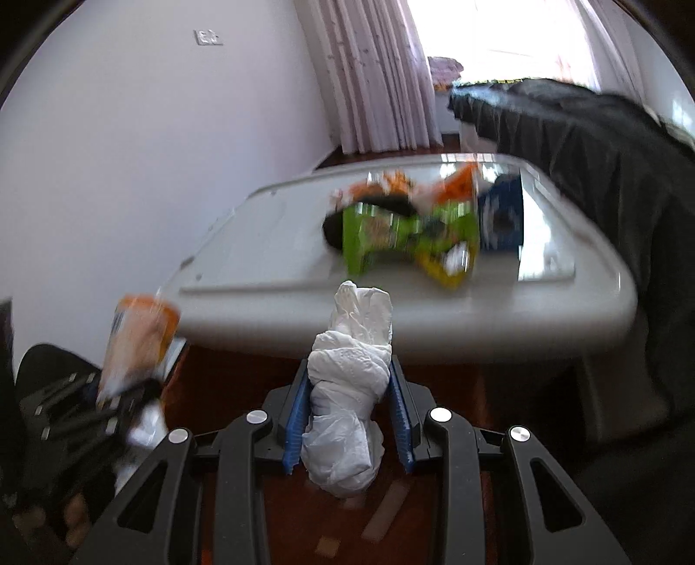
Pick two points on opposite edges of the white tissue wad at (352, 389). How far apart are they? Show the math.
Actual span ≈ 2.7 cm
Edge pixels: (313, 386), (384, 392)
Span in the image = √((384 − 313)² + (392 − 386)²) = 71 px
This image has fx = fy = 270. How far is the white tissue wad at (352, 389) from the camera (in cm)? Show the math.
Depth = focal length × actual span / span in the image = 270 × 2.7 / 71 = 10.3 cm
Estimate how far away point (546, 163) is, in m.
0.353
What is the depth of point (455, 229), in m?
0.223
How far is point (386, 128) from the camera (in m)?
1.776
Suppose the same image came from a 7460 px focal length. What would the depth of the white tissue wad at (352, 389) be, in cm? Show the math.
Depth = focal length × actual span / span in the image = 7460 × 2.7 / 71 = 283.7 cm
